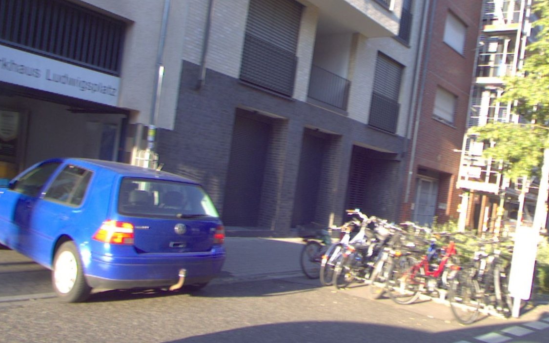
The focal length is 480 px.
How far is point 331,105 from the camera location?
14.0 meters

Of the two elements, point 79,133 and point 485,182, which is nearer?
point 79,133

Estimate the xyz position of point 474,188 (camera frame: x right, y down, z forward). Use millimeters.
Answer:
(7829, 611, 17971)

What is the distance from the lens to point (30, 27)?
9.45 m

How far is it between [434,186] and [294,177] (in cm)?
948

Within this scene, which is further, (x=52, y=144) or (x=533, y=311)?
(x=52, y=144)

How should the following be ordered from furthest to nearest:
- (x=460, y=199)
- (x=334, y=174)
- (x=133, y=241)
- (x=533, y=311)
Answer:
1. (x=460, y=199)
2. (x=334, y=174)
3. (x=533, y=311)
4. (x=133, y=241)

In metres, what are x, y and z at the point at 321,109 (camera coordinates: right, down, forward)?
(1.27, -1.58, 12.79)

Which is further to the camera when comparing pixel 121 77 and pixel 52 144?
pixel 52 144

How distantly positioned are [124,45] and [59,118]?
13.1ft

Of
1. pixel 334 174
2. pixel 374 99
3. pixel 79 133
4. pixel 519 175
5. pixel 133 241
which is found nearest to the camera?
pixel 133 241

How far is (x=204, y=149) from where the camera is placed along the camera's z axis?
34.0ft

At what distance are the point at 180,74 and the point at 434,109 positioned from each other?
1076 centimetres

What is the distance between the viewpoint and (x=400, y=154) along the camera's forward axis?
15.9 metres

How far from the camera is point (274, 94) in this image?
37.8 ft

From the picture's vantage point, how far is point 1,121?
1359cm

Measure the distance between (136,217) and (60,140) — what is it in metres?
8.05

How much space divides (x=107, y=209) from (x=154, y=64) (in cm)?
488

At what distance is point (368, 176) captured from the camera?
669 inches

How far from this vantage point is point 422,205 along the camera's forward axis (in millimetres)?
18680

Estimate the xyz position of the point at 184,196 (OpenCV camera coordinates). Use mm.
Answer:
(-991, 277, 5630)

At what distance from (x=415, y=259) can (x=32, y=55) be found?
655 cm

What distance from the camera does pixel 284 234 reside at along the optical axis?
1225 centimetres
